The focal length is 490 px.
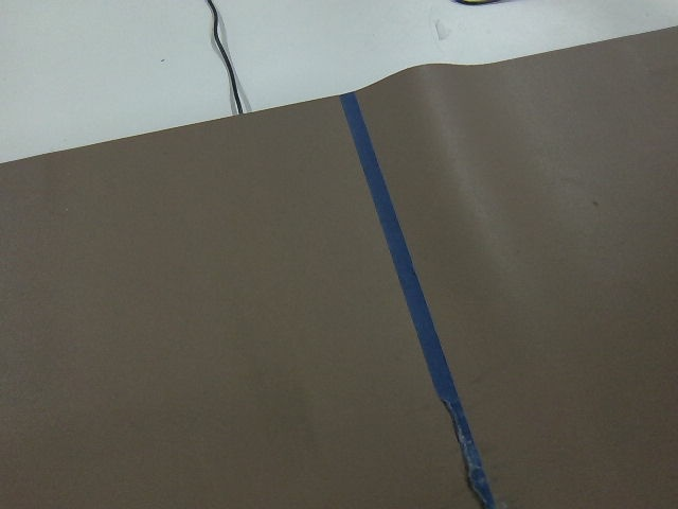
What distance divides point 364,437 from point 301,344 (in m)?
0.056

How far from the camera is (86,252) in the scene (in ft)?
0.917

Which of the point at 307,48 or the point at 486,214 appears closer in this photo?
the point at 486,214

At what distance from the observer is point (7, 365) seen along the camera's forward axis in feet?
0.839

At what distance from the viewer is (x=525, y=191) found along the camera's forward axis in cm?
29.3

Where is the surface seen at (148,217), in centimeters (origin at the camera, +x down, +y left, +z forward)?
(-2.3, 11.1, 28.8)

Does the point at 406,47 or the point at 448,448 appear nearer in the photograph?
the point at 448,448

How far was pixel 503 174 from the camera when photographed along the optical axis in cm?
29.7

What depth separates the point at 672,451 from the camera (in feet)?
0.776

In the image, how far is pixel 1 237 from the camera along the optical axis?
0.930 feet

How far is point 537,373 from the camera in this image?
252mm

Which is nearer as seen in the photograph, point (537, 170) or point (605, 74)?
point (537, 170)

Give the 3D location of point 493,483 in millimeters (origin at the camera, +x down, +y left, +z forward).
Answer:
(107, -73, 233)

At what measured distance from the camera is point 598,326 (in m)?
0.261

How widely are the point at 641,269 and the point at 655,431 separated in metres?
0.086

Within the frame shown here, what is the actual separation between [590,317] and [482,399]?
75 millimetres

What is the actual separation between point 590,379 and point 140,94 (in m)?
0.427

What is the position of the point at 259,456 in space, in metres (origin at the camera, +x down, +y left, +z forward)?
(0.096, 0.039, 0.238)

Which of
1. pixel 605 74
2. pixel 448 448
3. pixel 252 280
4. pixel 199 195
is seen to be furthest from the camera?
pixel 605 74

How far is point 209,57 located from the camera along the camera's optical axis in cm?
47.1

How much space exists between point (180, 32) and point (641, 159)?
0.419m

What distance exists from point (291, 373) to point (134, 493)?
9.2 centimetres

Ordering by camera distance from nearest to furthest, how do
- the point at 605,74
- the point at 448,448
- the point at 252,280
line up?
1. the point at 448,448
2. the point at 252,280
3. the point at 605,74
